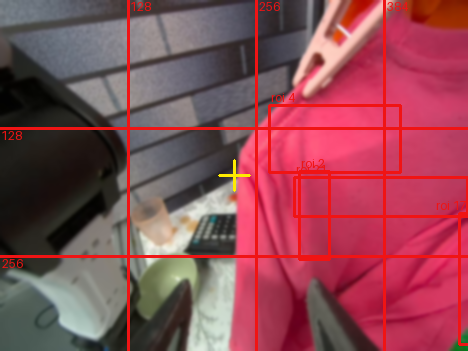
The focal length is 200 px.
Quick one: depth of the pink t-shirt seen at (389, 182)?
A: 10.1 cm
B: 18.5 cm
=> B
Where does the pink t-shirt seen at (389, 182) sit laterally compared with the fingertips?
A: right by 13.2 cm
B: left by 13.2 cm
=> A
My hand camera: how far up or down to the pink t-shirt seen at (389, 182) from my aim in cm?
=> up by 0.1 cm
